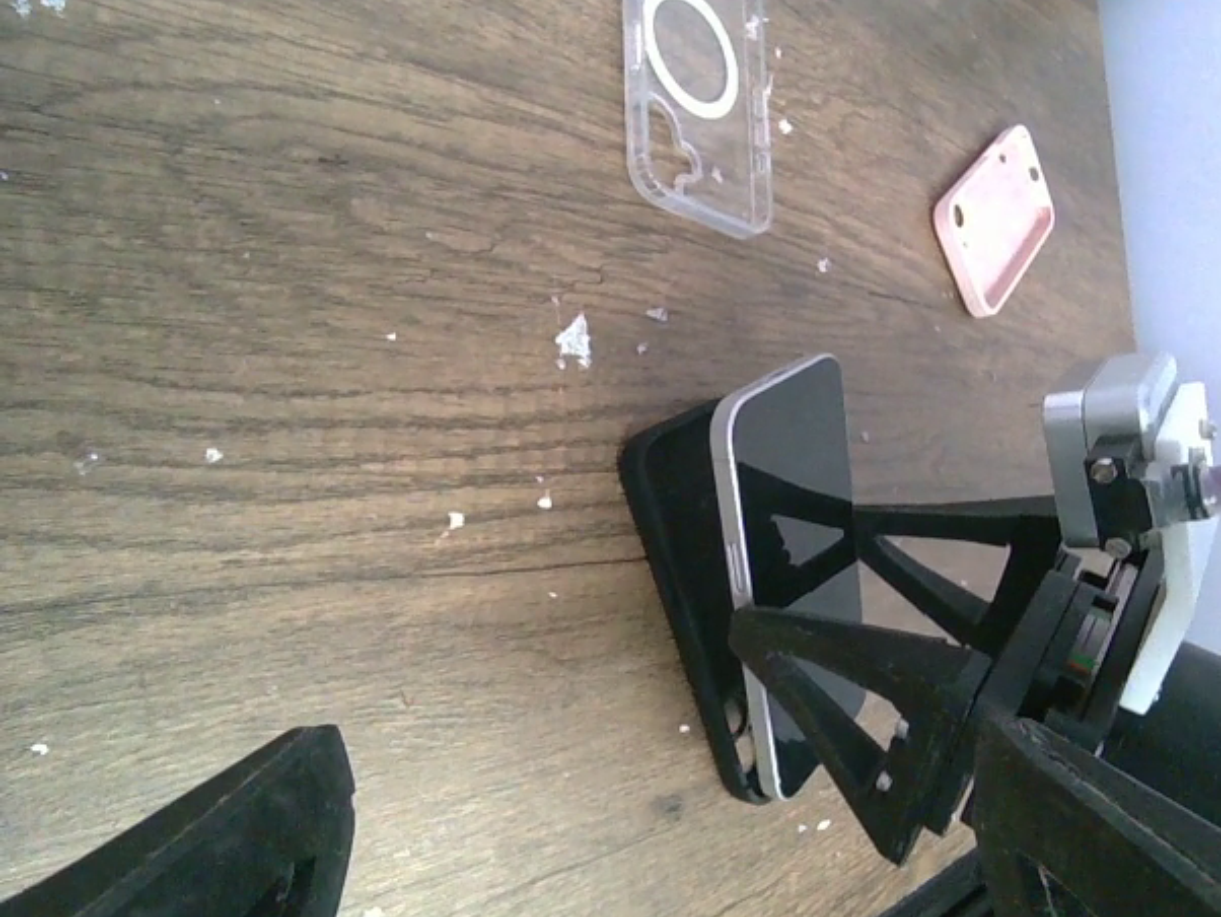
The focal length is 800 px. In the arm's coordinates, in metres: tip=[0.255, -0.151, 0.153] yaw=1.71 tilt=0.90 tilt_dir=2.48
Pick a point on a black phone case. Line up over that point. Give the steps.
Black phone case: pixel (664, 463)
Where the gripper would land: (280, 678)
Offset right in the picture: about 0.122 m
Offset up in the picture: about 0.067 m
Picture right, in the arm's axes = (cos(yaw), sin(yaw)) = (cos(1.71), sin(1.71)) = (-0.139, 0.990)
Picture up, in the arm's axes = (-sin(yaw), cos(yaw)) = (-0.990, -0.139)
Move = offset right * picture right + offset up * picture up = 0.122 * (-0.139, 0.990) + 0.067 * (-0.990, -0.139) = (-0.083, 0.111) m
Target = tip + move = (0.255, -0.151) + (-0.083, 0.111) = (0.172, -0.040) m
Length of the move = sqrt((-0.083)^2 + 0.111^2) = 0.139 m
Lined up to begin with (within 0.02 m)? 0.139 >= 0.02, so no
